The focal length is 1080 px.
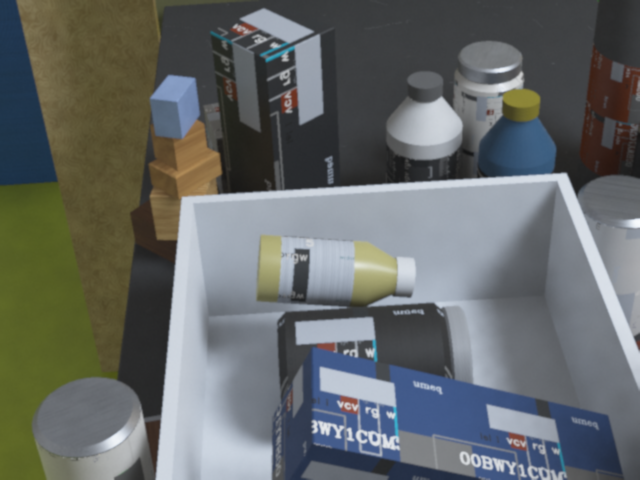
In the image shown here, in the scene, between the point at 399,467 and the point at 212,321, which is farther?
the point at 212,321

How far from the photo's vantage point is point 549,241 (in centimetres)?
87.4

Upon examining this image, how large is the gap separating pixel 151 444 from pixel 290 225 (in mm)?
198

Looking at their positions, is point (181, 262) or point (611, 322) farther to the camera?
point (181, 262)

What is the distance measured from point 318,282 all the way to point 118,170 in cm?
110.0

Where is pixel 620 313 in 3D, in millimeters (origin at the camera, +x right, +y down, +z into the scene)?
(198, 48, 714)

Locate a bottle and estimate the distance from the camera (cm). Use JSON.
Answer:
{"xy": [329, 272], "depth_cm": 77.9}

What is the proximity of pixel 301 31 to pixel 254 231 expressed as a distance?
170 millimetres

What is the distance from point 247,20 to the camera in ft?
2.964

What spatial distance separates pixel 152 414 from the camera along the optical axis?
2.707 feet

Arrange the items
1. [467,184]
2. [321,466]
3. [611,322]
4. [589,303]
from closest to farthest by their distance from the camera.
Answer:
[321,466] → [611,322] → [589,303] → [467,184]

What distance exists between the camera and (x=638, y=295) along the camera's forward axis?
0.836 meters

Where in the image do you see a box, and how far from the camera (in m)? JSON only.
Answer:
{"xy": [277, 101], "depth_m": 0.878}

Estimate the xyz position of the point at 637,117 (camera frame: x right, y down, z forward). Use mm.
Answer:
(273, -105, 930)

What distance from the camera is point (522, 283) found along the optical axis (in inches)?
35.42

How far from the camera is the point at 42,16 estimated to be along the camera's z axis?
1.639 m

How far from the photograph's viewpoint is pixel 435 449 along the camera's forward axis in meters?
0.605

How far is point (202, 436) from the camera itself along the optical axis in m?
0.797

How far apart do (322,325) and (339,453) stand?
187mm
